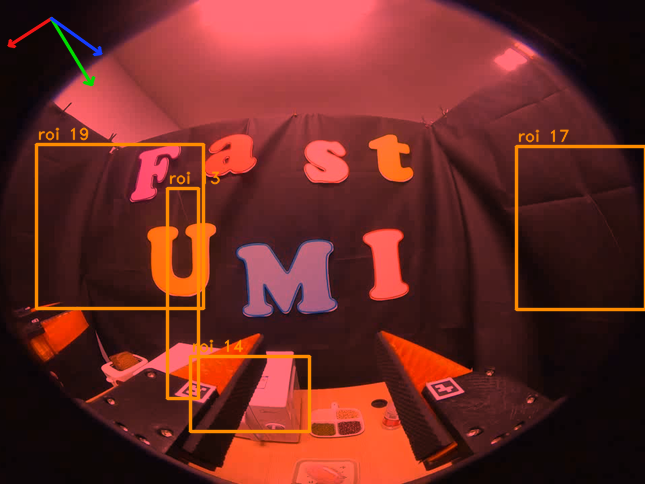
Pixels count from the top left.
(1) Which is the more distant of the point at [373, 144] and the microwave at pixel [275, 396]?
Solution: the point at [373, 144]
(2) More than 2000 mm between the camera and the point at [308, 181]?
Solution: no
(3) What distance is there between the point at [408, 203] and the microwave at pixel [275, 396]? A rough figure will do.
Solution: approx. 869 mm
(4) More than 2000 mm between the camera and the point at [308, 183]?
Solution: no
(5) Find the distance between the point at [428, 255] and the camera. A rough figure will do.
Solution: approx. 791 mm
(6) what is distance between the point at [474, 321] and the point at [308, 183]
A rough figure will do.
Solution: approx. 880 mm
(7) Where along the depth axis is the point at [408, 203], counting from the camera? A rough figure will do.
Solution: approx. 826 mm
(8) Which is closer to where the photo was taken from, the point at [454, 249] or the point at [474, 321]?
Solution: the point at [474, 321]
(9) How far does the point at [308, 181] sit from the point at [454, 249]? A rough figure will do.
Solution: approx. 659 mm
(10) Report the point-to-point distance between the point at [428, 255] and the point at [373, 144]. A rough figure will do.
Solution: approx. 594 mm
